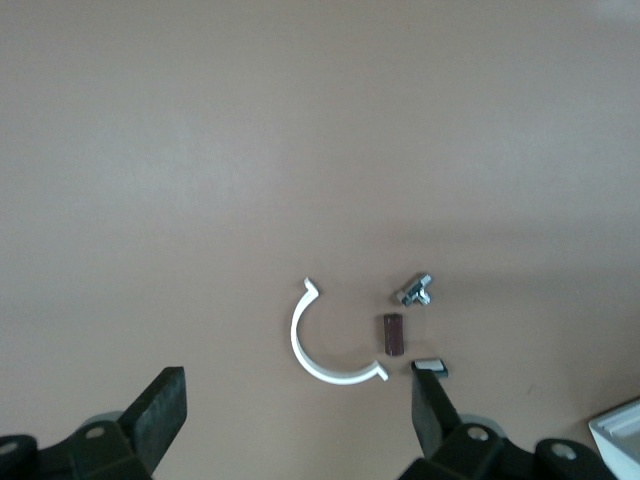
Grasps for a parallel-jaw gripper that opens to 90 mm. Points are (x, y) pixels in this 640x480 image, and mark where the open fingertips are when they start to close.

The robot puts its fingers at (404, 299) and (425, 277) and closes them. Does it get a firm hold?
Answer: No

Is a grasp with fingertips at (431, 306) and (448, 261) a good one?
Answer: No

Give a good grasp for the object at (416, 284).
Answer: [[395, 304], [430, 268]]

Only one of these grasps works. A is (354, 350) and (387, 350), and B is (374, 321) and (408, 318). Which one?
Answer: B

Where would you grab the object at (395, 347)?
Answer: [[377, 334], [407, 332]]

